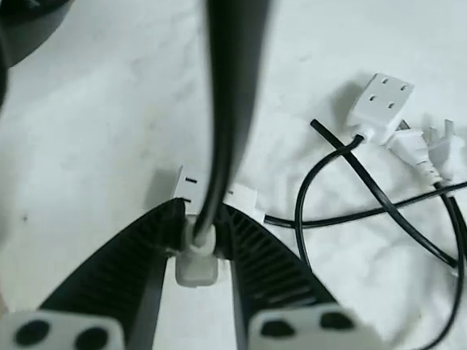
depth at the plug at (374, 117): 22.8 centimetres
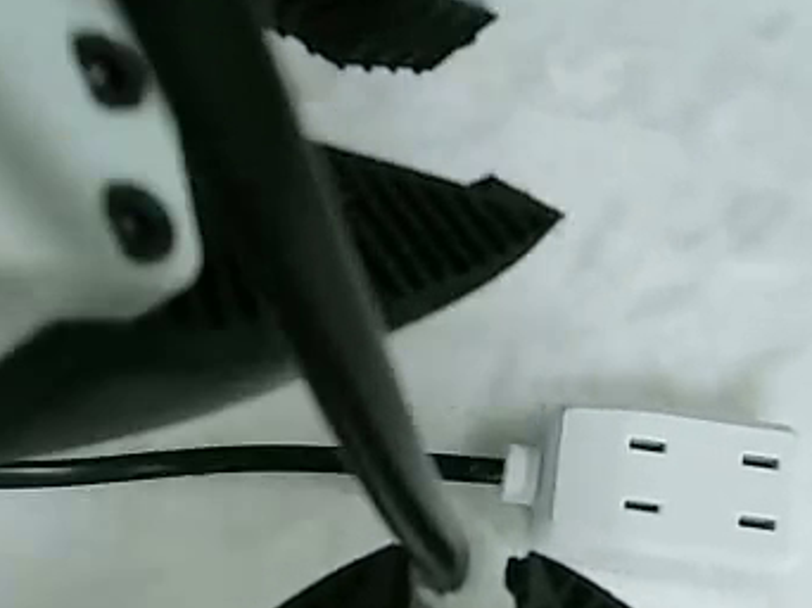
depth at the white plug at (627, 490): 21.1 centimetres
